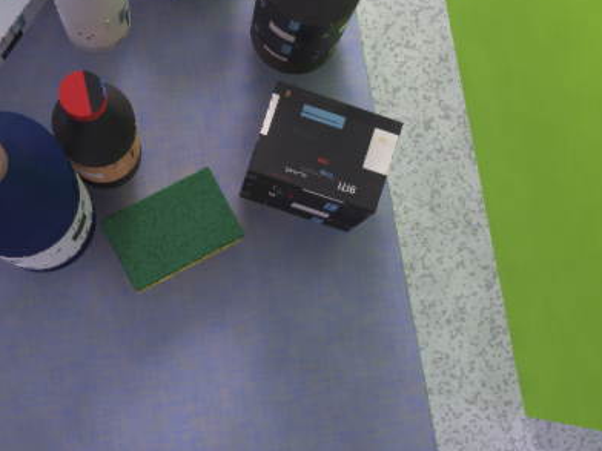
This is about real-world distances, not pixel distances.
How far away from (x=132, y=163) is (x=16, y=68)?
0.145m

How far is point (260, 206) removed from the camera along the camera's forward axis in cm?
97.6

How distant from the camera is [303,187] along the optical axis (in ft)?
2.740

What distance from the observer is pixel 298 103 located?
841 millimetres

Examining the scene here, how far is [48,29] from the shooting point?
3.193 feet

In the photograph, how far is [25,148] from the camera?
27.35 inches

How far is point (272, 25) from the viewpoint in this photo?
0.881 meters

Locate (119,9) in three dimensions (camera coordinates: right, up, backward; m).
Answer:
(-0.141, 0.167, -0.895)

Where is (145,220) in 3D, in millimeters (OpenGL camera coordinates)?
(-126, 4, -927)

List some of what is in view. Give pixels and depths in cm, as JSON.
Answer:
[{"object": "bottle", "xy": [11, 192], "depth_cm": 68.2}]

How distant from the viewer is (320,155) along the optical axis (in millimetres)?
839

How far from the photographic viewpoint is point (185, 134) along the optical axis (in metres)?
0.976
